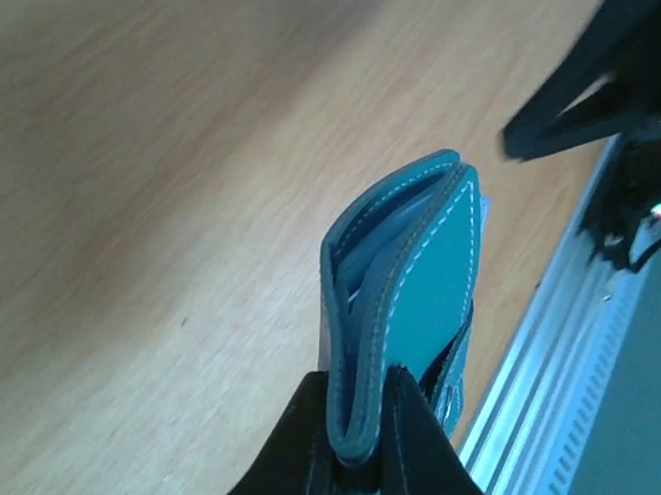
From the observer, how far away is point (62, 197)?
218mm

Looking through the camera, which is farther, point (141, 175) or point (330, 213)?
point (330, 213)

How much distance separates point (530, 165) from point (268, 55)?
23.8cm

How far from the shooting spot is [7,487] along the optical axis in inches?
8.17

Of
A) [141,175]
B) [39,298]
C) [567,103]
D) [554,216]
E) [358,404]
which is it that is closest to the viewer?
[358,404]

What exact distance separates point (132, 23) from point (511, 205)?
28.6cm

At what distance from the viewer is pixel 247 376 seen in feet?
0.869

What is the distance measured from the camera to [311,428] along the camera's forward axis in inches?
2.85

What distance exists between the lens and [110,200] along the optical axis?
22.9 cm

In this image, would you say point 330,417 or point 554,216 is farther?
point 554,216

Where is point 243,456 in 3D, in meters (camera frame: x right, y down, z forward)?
(-0.042, 0.101, 0.263)

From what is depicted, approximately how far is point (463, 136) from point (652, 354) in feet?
1.078

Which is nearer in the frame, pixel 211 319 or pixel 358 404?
pixel 358 404

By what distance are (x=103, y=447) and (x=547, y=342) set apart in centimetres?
32.4

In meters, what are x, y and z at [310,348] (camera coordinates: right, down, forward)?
(-0.010, 0.054, 0.286)

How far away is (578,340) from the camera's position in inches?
17.15

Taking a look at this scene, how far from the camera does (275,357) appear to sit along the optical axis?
10.78 inches

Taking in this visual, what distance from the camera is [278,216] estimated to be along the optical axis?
10.86 inches

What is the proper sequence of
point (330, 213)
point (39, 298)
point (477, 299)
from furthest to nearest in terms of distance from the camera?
point (477, 299) → point (330, 213) → point (39, 298)

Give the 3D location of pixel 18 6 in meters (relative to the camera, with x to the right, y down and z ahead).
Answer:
(-0.125, -0.097, 0.208)

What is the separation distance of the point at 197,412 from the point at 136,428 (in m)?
0.028

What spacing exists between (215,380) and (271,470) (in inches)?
7.93

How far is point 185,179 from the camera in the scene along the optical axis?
0.813ft
